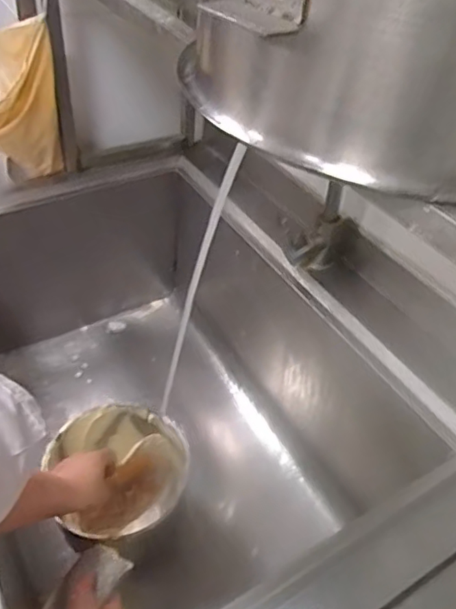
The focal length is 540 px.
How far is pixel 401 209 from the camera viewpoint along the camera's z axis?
13.37 inches

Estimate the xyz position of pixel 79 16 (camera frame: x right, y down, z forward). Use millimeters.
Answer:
(-275, -532, 965)

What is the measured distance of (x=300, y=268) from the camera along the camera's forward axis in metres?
0.940

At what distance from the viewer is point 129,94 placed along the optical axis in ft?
3.796

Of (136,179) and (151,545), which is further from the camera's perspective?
(136,179)

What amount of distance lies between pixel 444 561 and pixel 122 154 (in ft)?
3.009

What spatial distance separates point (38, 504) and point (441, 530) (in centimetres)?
43.1

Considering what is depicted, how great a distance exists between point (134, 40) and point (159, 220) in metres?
0.370

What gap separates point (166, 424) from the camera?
91.0 centimetres

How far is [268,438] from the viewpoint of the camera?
116.7cm

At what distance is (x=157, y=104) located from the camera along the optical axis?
1.183 metres

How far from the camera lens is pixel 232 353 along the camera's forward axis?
4.076 feet

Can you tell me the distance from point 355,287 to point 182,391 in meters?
0.526

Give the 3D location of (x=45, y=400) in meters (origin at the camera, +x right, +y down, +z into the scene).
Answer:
(-0.385, 0.202, 1.140)

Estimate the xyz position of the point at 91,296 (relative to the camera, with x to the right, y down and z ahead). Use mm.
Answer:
(-320, -18, 1257)

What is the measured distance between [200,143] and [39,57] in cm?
41.6

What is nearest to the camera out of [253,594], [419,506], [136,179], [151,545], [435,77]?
[435,77]

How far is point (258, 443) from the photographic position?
46.15 inches

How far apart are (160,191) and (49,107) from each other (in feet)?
0.949

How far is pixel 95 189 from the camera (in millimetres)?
1091

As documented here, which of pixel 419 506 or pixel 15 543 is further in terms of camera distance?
pixel 15 543

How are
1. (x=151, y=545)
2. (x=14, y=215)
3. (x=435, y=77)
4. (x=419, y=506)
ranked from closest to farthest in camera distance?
(x=435, y=77) → (x=419, y=506) → (x=151, y=545) → (x=14, y=215)

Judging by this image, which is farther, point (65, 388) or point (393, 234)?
point (65, 388)
